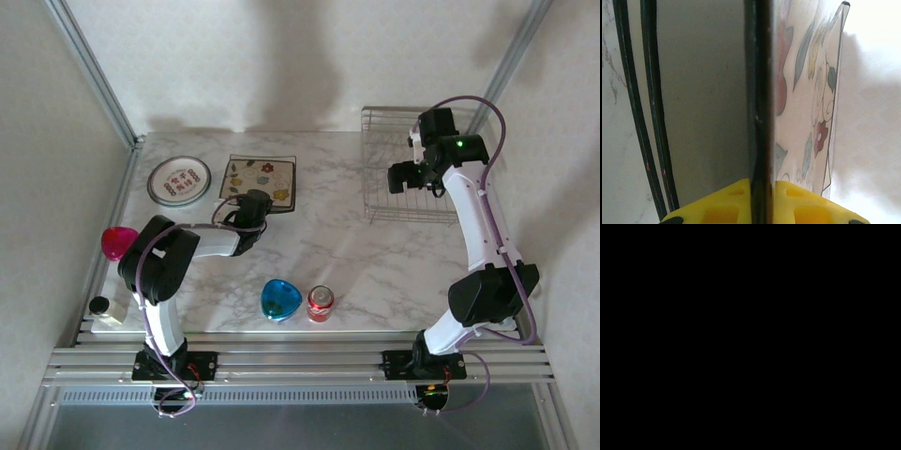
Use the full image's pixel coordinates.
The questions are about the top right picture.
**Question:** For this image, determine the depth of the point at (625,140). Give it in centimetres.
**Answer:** 10.3 centimetres

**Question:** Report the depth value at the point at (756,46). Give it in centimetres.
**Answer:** 4.4 centimetres

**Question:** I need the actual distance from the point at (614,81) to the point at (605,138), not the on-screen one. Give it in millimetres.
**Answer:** 23 millimetres

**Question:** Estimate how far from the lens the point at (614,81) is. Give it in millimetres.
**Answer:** 96 millimetres

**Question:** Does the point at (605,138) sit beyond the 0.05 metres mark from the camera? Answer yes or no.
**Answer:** yes

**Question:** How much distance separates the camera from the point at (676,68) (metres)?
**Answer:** 0.106 metres

